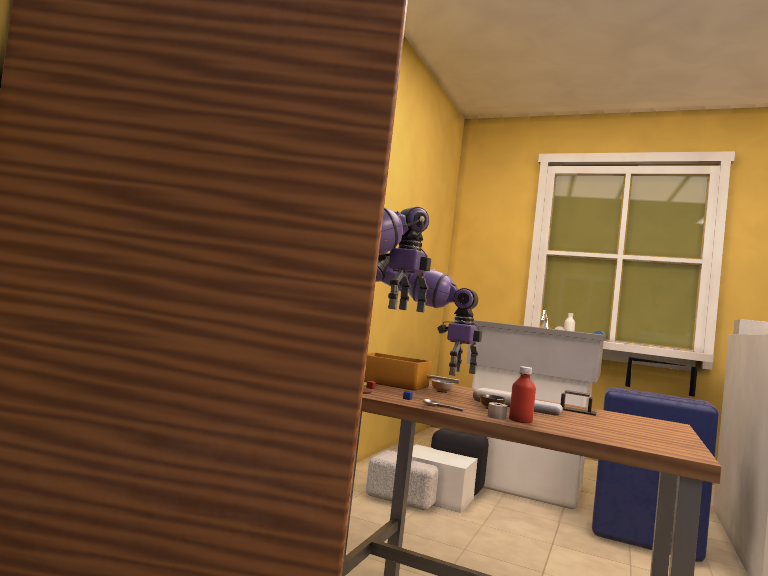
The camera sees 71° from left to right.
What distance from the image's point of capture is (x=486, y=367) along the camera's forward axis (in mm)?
3165

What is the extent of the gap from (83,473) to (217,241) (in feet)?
2.015

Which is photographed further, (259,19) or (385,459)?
(385,459)

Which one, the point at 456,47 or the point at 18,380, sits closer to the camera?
the point at 18,380

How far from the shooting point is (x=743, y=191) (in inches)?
151.95

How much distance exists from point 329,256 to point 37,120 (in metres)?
0.775

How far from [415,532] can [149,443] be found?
1.526m

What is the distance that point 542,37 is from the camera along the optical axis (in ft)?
10.692

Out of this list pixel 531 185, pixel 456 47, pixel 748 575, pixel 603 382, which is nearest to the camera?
pixel 748 575

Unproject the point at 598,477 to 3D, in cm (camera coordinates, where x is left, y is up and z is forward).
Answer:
(-102.9, -90.9, 259.1)

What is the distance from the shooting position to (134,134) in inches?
49.87

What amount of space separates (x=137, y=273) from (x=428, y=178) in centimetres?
304.7

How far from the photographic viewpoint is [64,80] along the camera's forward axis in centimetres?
128.4

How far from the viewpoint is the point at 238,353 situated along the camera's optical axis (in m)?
1.227

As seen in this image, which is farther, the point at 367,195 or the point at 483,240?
the point at 483,240

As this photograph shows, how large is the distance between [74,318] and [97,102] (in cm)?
51.1

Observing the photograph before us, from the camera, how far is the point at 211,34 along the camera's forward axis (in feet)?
4.151

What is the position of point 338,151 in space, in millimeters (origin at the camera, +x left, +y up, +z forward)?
(104, 312, 1233)

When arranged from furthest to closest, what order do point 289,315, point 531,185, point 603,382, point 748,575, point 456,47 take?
point 531,185 > point 603,382 > point 456,47 > point 748,575 > point 289,315

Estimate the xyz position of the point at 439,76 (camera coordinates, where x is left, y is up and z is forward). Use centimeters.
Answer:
(-40.6, 154.9, 395.5)

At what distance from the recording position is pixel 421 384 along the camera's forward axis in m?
1.758

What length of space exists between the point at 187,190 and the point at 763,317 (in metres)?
3.999

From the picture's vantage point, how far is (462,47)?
11.451 ft
